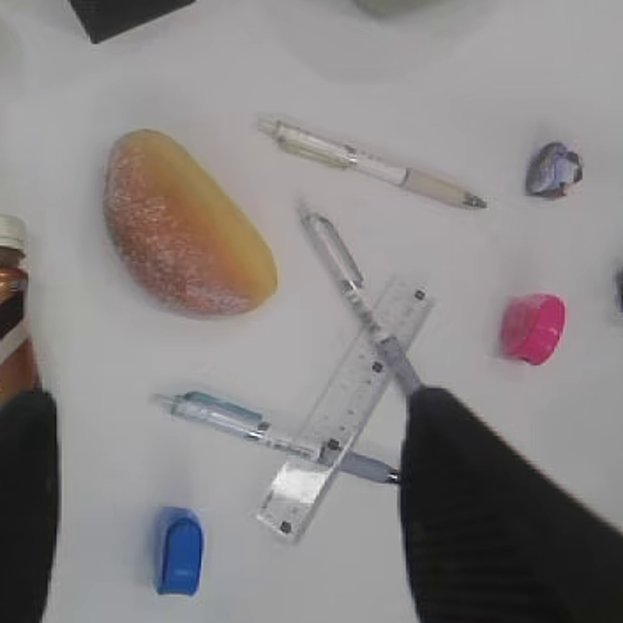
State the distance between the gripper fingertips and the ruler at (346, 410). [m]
0.371

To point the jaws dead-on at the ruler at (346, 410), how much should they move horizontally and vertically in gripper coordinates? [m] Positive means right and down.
(0.067, 0.195)

